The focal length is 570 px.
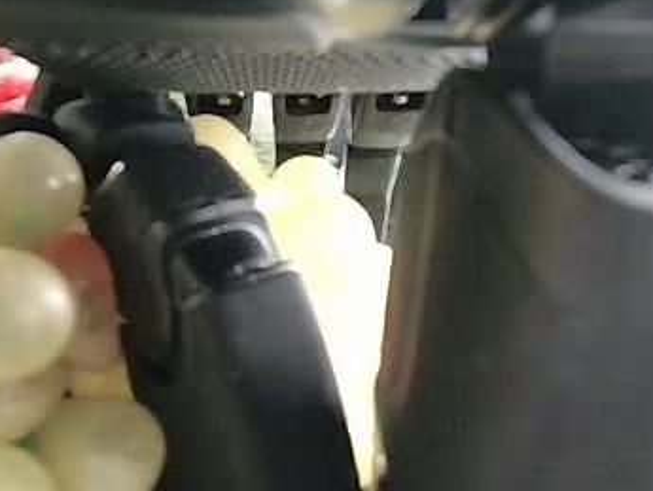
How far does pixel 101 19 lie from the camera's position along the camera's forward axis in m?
0.054

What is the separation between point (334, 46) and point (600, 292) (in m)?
0.037

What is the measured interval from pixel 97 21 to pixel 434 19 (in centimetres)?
3.3

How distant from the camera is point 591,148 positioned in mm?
62

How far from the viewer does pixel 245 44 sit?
2.45 inches

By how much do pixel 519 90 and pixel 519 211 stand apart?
0.012 metres

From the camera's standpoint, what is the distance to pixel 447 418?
70 mm

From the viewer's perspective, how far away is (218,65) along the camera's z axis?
2.87 inches

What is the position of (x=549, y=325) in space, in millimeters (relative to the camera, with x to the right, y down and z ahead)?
(22, 8, 60)

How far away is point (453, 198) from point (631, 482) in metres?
0.038

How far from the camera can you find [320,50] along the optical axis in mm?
65

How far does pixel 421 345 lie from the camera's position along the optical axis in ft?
0.232

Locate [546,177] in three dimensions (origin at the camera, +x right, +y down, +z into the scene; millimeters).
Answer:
(20, -6, 56)

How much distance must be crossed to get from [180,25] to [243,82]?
2.4cm

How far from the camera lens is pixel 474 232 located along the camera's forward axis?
0.202 ft

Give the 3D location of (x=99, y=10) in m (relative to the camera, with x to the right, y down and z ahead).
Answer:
(-0.021, -0.022, 0.053)

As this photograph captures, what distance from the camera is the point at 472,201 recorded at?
0.061 meters
